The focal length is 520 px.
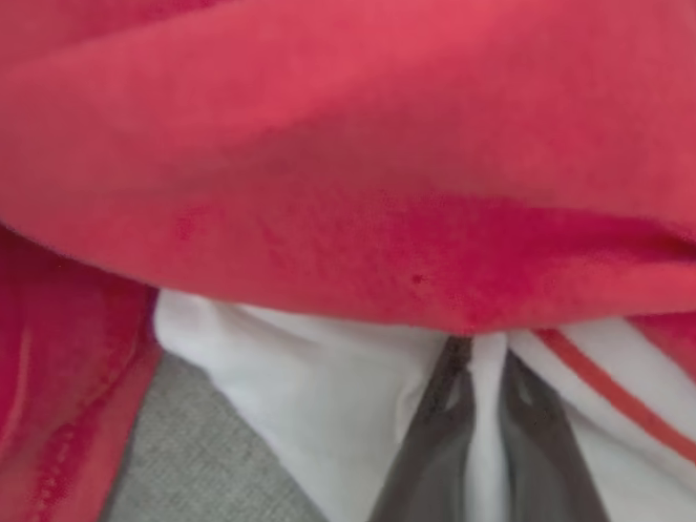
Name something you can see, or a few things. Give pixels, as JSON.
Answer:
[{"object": "red garment", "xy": [435, 136]}]

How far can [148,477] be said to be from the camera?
0.395ft

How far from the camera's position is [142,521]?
121mm

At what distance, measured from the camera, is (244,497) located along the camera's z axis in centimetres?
11.3

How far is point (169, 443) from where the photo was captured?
119 mm

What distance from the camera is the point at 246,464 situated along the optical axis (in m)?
0.11
